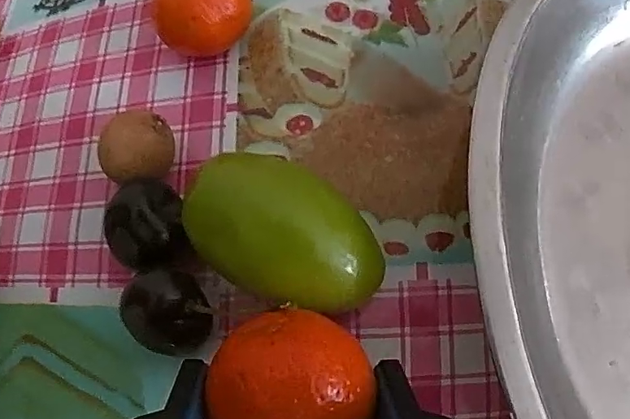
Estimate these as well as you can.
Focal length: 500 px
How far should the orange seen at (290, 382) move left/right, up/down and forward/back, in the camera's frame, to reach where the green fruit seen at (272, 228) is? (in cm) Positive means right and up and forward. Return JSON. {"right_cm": -0.4, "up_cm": 3.3, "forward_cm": 2.3}
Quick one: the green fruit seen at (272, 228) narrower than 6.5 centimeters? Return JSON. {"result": true}
